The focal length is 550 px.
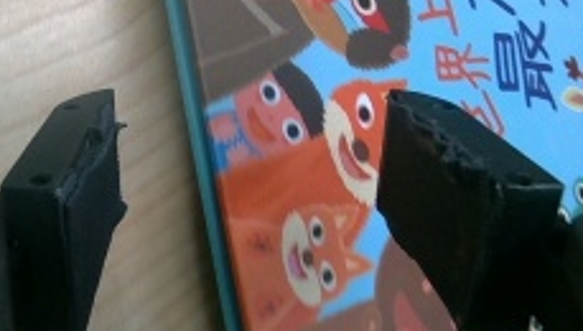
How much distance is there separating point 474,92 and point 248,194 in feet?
0.257

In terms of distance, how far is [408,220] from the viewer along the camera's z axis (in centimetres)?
9.5

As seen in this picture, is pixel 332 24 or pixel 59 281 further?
pixel 332 24

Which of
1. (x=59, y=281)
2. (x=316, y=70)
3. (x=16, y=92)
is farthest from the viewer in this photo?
(x=316, y=70)

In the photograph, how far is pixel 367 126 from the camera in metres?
0.130

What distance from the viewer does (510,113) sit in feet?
0.555

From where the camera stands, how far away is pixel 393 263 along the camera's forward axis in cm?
12.2

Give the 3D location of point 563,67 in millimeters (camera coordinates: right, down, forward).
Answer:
(85, -31, 189)

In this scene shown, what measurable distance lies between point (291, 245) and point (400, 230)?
0.030m

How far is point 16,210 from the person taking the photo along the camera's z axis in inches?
2.55

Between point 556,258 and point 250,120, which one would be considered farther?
point 250,120

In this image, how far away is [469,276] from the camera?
3.16 inches

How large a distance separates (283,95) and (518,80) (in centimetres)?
8.4

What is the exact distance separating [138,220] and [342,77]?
0.059 meters

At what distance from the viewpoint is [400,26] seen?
14.9 centimetres

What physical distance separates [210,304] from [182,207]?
23mm

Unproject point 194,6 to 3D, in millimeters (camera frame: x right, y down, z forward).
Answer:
(-21, -34, 116)

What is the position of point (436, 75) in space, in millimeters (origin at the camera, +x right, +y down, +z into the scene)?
(37, -24, 153)

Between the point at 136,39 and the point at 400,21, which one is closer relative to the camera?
the point at 136,39

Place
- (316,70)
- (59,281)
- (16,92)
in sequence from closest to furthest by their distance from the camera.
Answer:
(59,281), (16,92), (316,70)

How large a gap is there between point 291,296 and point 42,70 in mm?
72

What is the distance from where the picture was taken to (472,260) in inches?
3.12

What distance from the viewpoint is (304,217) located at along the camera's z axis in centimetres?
12.4
